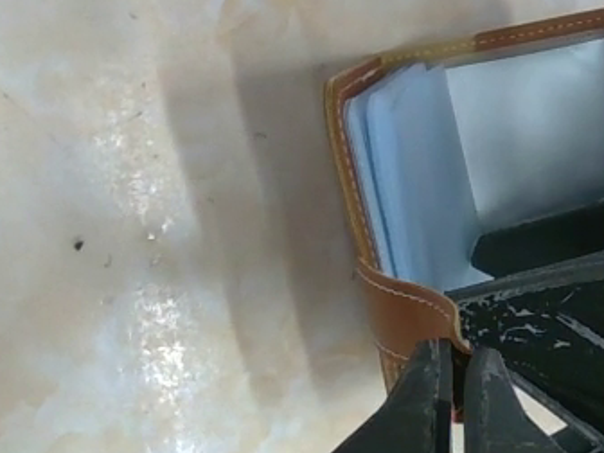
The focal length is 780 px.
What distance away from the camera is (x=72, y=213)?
196 mm

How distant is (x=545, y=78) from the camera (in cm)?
24.0

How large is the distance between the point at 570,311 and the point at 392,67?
0.279 feet

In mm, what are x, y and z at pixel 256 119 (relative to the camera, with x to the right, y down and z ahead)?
(-11, -29, 220)

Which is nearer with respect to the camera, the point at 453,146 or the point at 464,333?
the point at 464,333

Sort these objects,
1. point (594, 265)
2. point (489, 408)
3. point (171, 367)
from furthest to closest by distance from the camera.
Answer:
point (171, 367) > point (594, 265) > point (489, 408)

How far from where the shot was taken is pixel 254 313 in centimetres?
22.4

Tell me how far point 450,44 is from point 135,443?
14.4cm

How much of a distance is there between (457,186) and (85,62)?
0.110 metres

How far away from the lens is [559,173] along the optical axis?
245mm

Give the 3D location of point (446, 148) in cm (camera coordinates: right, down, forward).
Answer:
(4.4, -2.4, 23.5)

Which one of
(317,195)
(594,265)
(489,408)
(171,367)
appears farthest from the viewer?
(317,195)

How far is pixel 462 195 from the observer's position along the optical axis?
0.243 m

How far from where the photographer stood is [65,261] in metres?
0.196

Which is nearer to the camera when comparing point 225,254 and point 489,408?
point 489,408

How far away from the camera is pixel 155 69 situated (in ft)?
0.670

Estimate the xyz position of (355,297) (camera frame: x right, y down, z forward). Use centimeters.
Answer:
(1.7, 2.2, 24.3)

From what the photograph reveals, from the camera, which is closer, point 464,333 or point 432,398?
point 432,398

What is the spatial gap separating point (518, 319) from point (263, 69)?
3.81 inches

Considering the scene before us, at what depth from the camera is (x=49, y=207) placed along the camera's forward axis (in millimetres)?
194

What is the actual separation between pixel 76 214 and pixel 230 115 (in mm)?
47

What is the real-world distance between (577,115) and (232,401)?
138 millimetres

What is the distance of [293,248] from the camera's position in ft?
0.754
